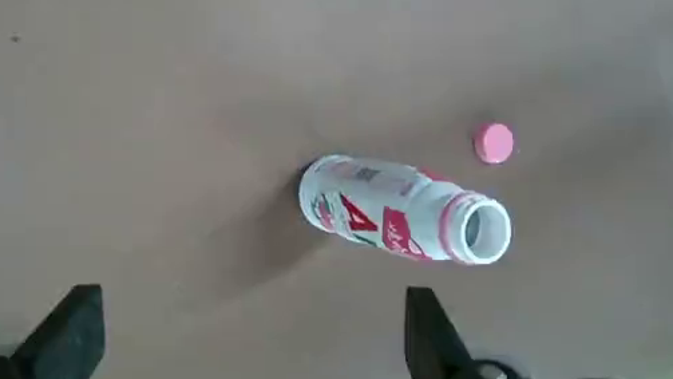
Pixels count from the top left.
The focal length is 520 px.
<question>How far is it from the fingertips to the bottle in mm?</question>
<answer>The distance separating the bottle from the fingertips is 191 millimeters.</answer>
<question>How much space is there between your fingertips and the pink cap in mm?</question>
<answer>The Euclidean distance from the gripper fingertips to the pink cap is 431 millimeters.</answer>
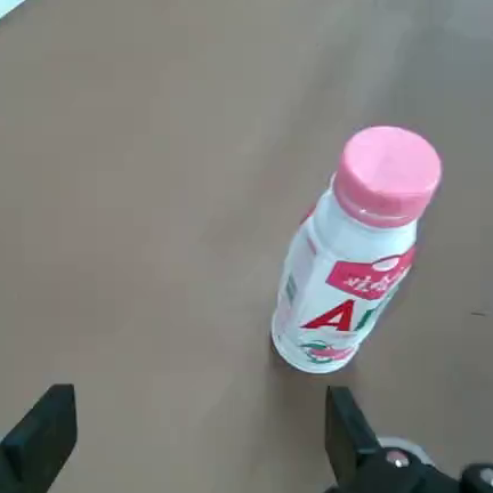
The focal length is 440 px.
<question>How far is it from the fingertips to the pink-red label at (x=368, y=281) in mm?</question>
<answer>The distance separating the pink-red label at (x=368, y=281) from the fingertips is 100 millimeters.</answer>
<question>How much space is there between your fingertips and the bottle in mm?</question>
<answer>The Euclidean distance from the gripper fingertips to the bottle is 94 millimeters.</answer>
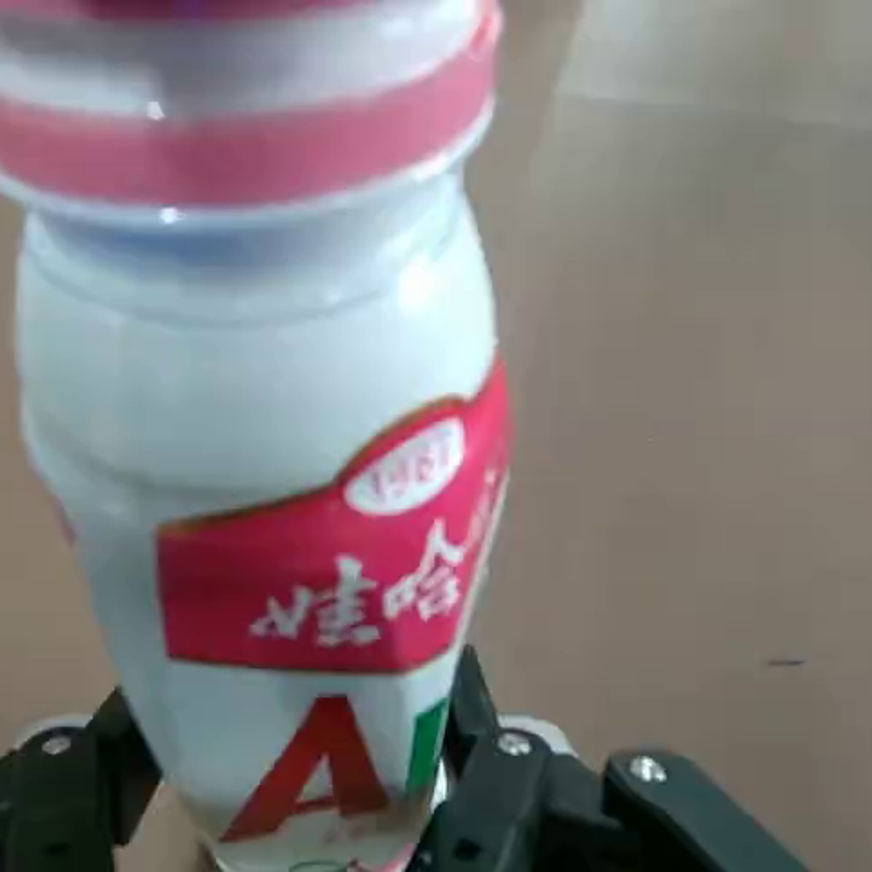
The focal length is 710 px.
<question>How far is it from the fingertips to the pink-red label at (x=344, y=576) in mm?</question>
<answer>The distance separating the pink-red label at (x=344, y=576) from the fingertips is 98 millimeters.</answer>
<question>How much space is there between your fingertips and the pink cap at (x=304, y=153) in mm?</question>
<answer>The Euclidean distance from the gripper fingertips to the pink cap at (x=304, y=153) is 129 millimeters.</answer>
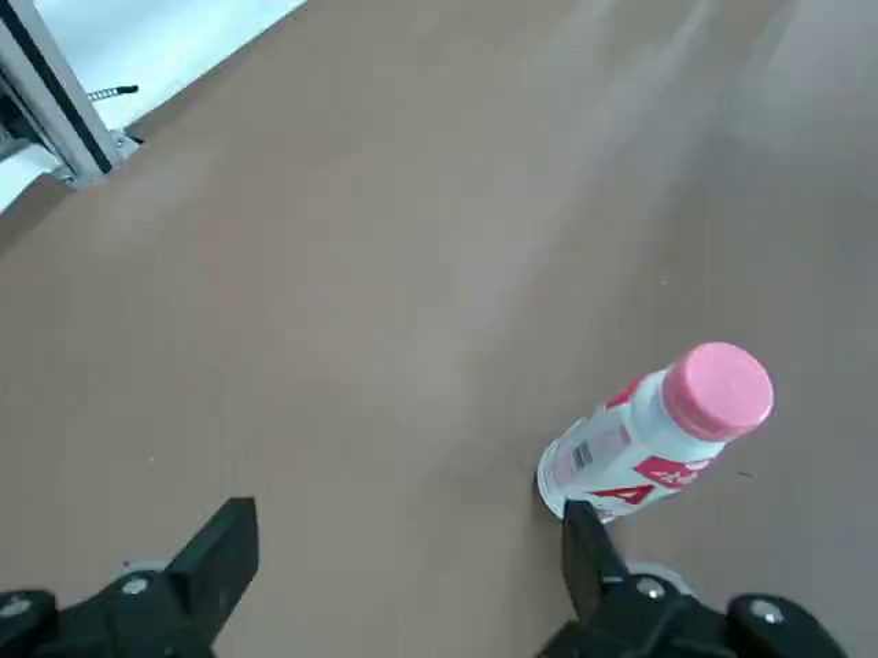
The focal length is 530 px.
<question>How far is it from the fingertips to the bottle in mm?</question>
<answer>The distance separating the bottle from the fingertips is 143 millimeters.</answer>
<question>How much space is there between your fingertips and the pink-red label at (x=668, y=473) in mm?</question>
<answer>The Euclidean distance from the gripper fingertips to the pink-red label at (x=668, y=473) is 159 millimeters.</answer>
